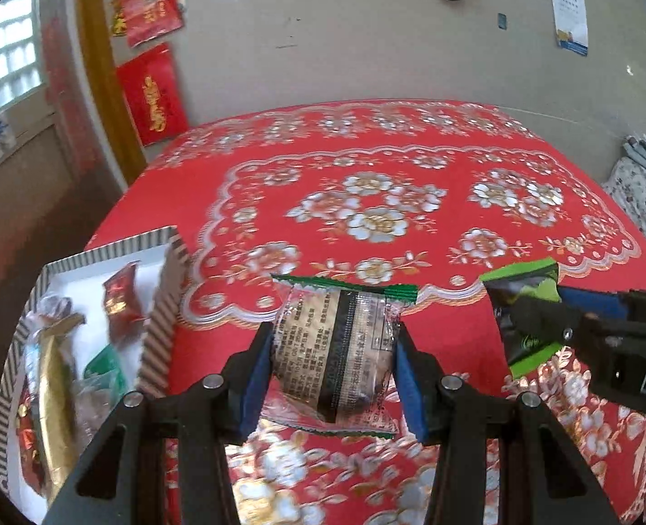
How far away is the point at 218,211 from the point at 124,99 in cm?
59.9

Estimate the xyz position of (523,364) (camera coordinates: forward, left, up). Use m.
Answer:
(0.113, -0.106, -0.055)

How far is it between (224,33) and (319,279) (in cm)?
67.2

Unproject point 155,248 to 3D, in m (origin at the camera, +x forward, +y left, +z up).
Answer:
(0.239, 0.165, 0.013)

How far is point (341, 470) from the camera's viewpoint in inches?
4.89

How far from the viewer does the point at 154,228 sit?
30.3cm

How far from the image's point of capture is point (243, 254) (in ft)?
0.821

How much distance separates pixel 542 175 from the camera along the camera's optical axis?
316 millimetres

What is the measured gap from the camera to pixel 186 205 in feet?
1.076

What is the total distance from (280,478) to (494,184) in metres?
0.377

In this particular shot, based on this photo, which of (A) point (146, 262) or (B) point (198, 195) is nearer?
(A) point (146, 262)

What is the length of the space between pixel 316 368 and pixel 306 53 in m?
0.667

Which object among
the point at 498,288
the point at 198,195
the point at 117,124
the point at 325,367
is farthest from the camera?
the point at 117,124

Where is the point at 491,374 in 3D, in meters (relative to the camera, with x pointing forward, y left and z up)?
(0.151, -0.112, -0.075)

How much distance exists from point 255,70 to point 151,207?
1.411ft

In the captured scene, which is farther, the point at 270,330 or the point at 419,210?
the point at 419,210

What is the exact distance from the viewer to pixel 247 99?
583mm

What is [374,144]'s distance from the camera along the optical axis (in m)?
0.397

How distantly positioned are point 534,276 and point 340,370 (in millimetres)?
113

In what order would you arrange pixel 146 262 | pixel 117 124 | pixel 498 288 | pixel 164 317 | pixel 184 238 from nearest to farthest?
pixel 498 288
pixel 164 317
pixel 146 262
pixel 184 238
pixel 117 124

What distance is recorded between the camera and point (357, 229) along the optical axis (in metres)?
0.261

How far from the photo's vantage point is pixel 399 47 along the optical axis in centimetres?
50.2

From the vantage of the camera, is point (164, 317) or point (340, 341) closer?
point (340, 341)
